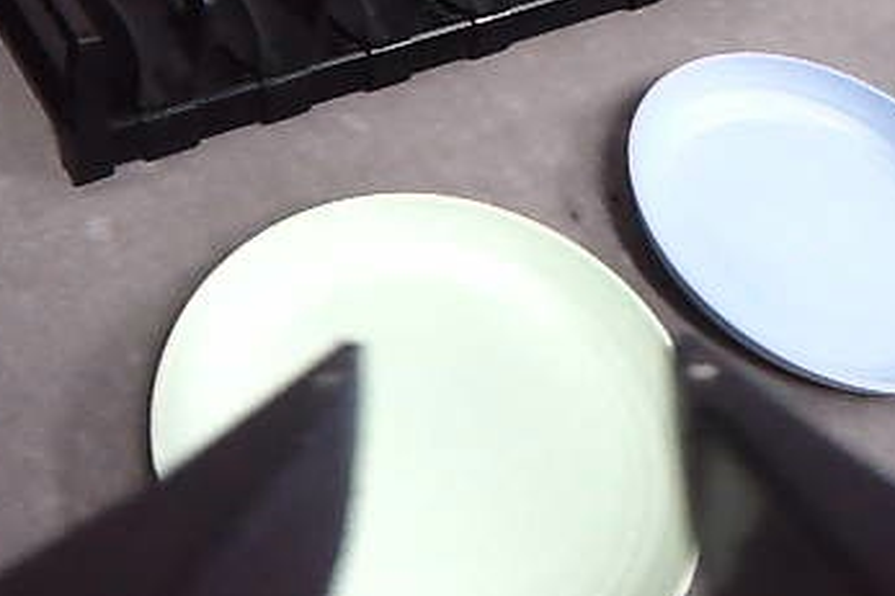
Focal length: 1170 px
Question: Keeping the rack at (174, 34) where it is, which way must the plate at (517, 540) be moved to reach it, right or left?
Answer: left

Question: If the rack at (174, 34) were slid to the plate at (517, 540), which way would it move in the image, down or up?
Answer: down

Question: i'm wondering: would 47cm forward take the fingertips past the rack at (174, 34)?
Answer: yes

